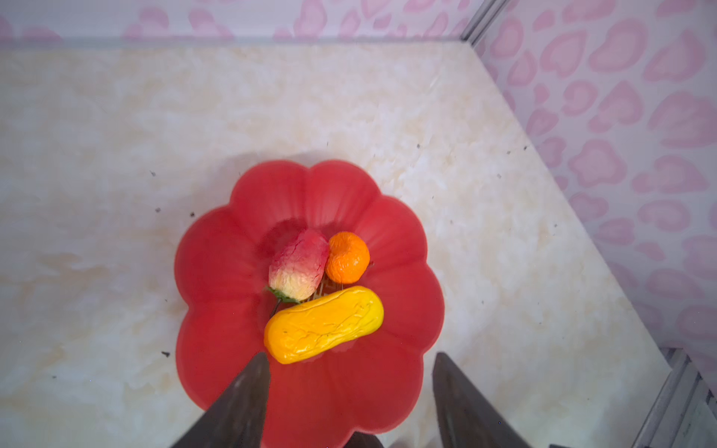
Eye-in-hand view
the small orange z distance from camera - 25.8 cm
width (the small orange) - 4.3 cm
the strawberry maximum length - 7.0 cm
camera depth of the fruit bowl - 21.5 cm
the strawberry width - 5.0 cm
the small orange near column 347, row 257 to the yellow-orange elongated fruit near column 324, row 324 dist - 6.5 cm
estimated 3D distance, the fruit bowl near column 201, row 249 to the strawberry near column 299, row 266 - 8.4 cm
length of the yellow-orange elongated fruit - 11.3 cm
